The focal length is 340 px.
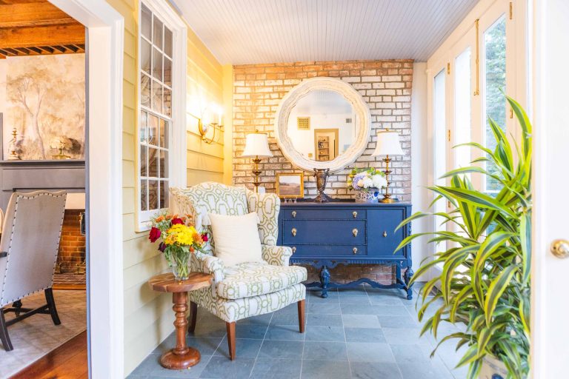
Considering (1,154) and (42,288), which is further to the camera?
(1,154)

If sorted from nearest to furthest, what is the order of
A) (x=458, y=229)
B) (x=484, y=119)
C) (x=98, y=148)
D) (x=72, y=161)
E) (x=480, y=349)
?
(x=480, y=349)
(x=98, y=148)
(x=484, y=119)
(x=458, y=229)
(x=72, y=161)

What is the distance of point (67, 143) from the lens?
4152mm

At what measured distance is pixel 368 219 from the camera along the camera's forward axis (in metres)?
3.47

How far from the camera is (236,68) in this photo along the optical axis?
4.07m

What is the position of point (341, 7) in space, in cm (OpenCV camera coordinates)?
(46, -148, 274)

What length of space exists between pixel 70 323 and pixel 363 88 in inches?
149

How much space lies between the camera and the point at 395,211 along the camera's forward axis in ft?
11.4

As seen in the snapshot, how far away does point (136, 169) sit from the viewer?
2264 mm

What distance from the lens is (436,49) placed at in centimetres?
364

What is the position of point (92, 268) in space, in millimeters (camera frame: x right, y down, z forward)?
(-1122, 461, 1981)

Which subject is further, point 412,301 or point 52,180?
point 52,180

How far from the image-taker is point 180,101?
2900 mm

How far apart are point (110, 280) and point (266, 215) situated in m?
1.34

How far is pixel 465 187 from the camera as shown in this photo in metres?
1.64

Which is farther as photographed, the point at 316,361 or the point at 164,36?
the point at 164,36

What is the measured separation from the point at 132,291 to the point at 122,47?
153 cm

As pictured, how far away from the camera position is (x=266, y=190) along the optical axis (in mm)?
4059

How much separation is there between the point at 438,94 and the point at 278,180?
203 cm

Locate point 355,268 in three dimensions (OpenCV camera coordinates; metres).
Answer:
(0.82, 0.91, 3.94)

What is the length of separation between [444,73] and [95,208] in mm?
3488

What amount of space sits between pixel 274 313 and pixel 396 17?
9.29 feet

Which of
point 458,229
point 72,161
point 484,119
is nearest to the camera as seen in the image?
point 484,119
